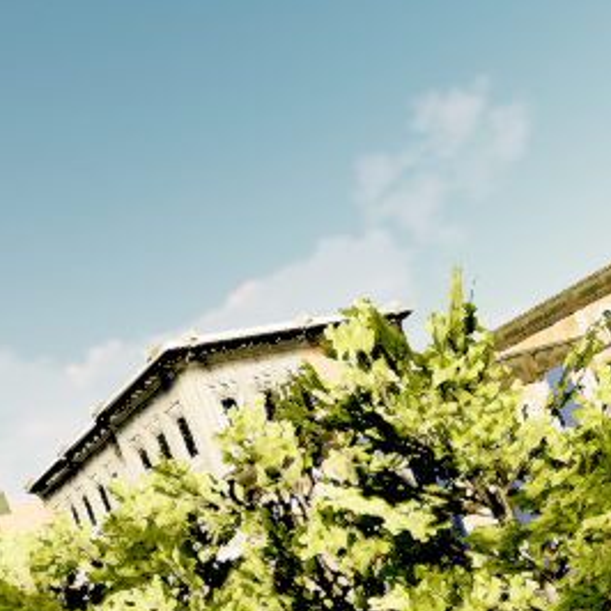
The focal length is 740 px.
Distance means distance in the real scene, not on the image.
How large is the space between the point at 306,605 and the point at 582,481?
7.36 m

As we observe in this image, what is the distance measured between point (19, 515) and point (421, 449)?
3361 cm

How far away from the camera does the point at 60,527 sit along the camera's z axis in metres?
17.0

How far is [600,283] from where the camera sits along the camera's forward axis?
102 ft

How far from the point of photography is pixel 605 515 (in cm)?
938

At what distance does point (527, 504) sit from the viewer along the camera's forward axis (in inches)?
362

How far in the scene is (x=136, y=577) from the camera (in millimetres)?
17088

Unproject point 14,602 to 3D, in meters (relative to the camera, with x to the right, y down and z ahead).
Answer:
(-9.79, 9.97, 22.88)

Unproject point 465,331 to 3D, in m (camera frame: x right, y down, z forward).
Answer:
(2.37, 0.50, 11.21)

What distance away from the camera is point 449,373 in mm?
9247

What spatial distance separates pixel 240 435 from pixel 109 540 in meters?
7.58

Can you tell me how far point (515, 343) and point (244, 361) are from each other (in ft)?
47.8

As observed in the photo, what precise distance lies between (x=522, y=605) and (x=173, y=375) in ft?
52.5

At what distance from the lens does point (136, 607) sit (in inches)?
657

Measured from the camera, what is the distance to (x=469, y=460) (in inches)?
388

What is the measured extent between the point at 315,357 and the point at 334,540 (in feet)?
55.7

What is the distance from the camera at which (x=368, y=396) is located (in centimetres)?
1037

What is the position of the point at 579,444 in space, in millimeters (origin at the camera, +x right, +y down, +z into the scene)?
(4058, 2120, 10773)
